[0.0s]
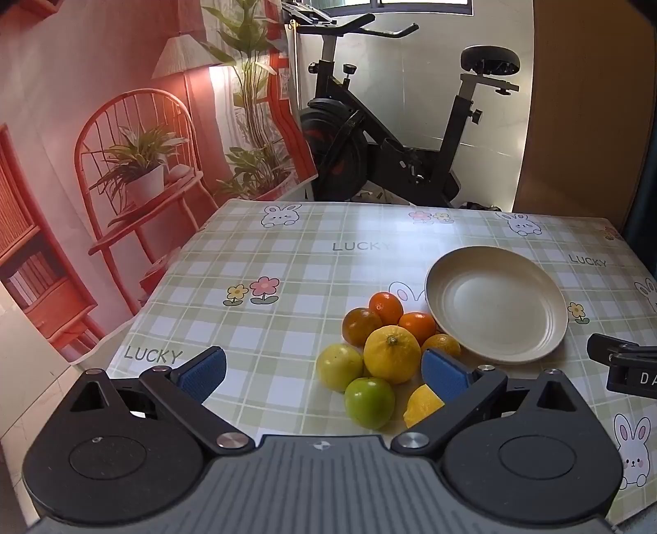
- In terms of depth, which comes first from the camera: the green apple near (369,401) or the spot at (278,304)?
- The green apple near (369,401).
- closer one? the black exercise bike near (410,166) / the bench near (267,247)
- The bench.
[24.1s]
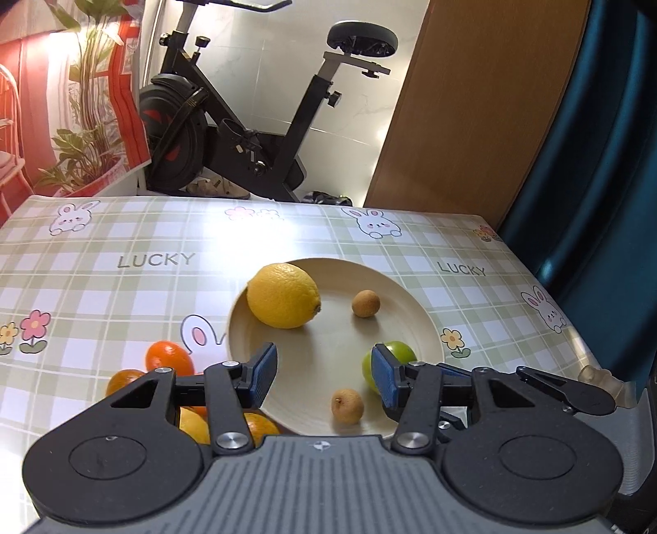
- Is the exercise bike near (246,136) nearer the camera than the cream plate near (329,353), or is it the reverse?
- The cream plate.
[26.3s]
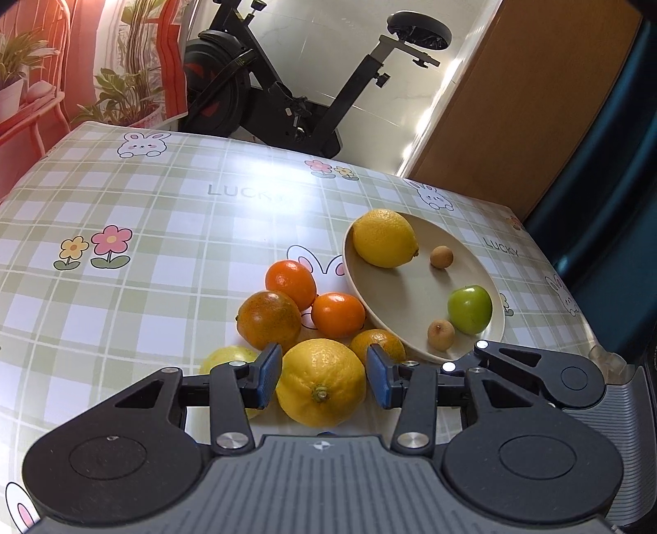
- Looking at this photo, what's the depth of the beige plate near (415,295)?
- 29.8 cm.
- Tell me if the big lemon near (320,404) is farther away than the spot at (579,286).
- No.
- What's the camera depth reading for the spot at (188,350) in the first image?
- 34.2 cm.
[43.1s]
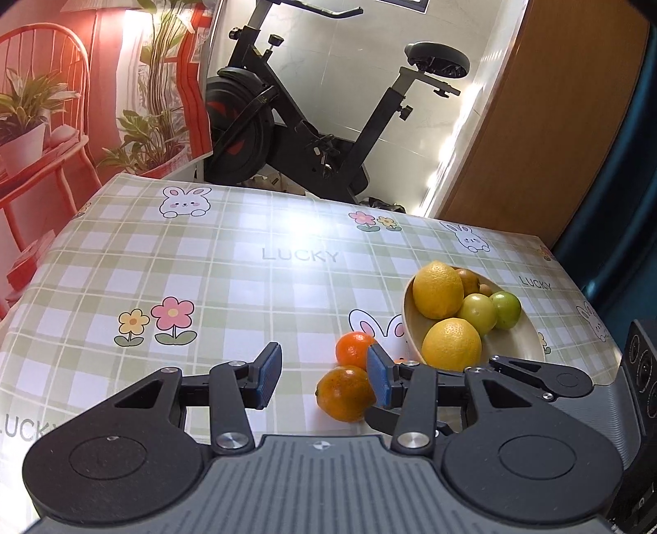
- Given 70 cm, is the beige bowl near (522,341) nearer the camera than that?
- Yes.
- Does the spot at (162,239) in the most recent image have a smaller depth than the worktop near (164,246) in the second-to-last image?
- No.
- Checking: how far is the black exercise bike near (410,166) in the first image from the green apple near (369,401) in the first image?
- 85.0 cm.
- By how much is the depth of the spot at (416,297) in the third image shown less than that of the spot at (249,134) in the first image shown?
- 73.6 cm.
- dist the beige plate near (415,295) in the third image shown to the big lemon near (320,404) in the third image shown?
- 18.8 cm.
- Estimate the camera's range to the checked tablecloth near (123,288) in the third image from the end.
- 26.4 cm.
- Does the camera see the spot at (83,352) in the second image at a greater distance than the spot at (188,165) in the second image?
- No.
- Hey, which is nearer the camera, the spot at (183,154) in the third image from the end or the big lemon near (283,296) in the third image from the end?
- The big lemon near (283,296) in the third image from the end.
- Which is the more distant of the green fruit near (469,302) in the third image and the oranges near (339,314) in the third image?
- The green fruit.
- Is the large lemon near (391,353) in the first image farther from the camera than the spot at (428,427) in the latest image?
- Yes.
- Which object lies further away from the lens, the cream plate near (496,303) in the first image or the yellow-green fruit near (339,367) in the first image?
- The cream plate.
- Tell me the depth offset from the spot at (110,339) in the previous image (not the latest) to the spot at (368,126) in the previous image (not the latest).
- 98.4 cm.
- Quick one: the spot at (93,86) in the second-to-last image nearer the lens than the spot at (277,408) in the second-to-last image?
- No.
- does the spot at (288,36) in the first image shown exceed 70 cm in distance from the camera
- Yes.
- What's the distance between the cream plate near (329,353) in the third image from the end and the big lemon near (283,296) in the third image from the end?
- 6.7 cm.
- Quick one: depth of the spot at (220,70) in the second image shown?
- 102.9 cm.
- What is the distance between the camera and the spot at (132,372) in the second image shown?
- 17.5 cm.
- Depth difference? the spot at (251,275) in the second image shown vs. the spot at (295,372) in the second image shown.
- 7.6 cm.
